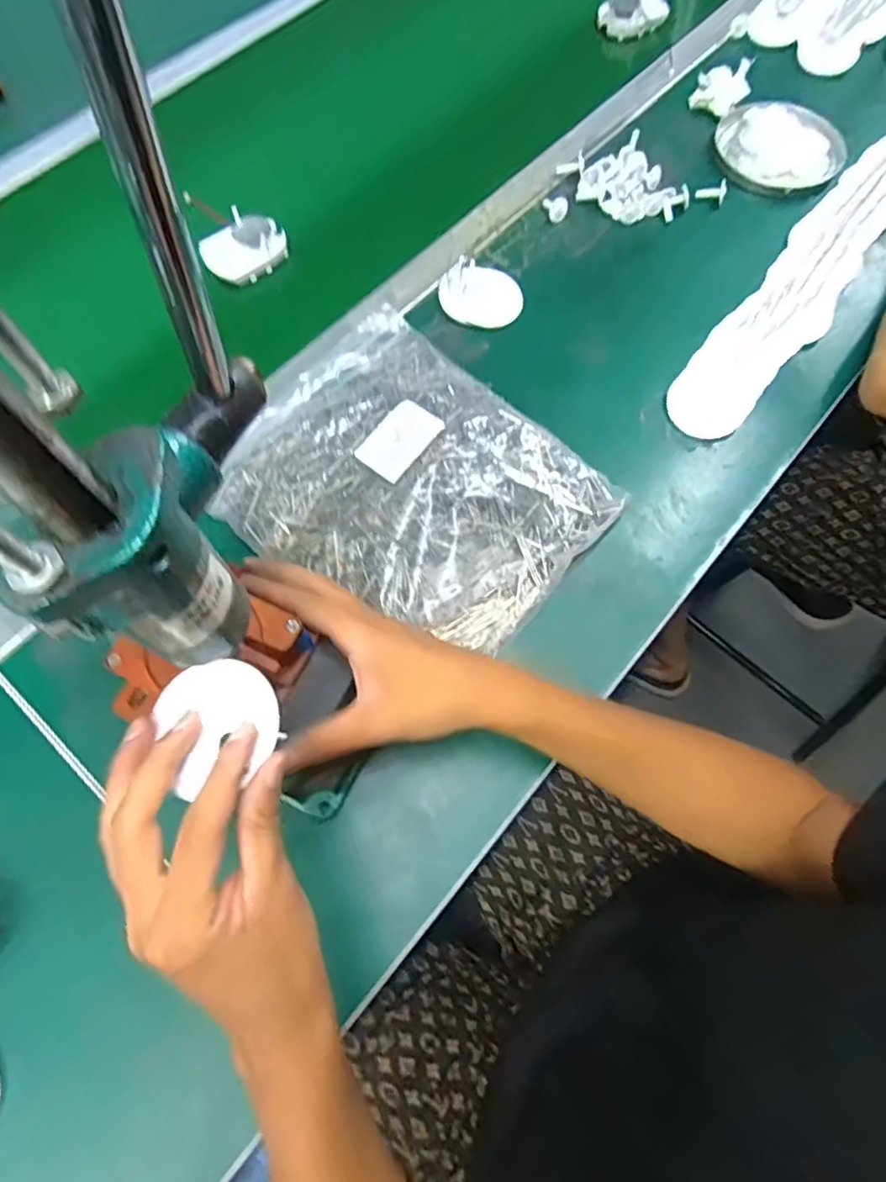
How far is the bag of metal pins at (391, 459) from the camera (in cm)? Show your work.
Opposite edges: (277, 394), (544, 600)
True size ≈ 25.7 cm
Size in the image = √((544 - 277)² + (600 - 394)²) = 337 px
Focal length ≈ 620 px
Depth = focal length · true size / size in the image = 620 · 25.7 / 337 = 47.3 cm
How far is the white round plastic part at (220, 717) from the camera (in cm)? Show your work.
Opposite edges: (206, 663), (244, 784)
True size ≈ 5.9 cm
Size in the image = √((244 - 206)² + (784 - 663)²) = 127 px
Depth = focal length · true size / size in the image = 620 · 5.9 / 127 = 28.8 cm
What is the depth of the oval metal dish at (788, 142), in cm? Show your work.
Opposite edges: (714, 148), (846, 148)
True size ≈ 14.0 cm
Size in the image = 846 - 714 = 132 px
Depth = focal length · true size / size in the image = 620 · 14.0 / 132 = 65.8 cm
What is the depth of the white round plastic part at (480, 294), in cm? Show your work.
Opposite edges: (437, 294), (523, 294)
True size ≈ 7.8 cm
Size in the image = 523 - 437 = 86 px
Depth = focal length · true size / size in the image = 620 · 7.8 / 86 = 56.2 cm
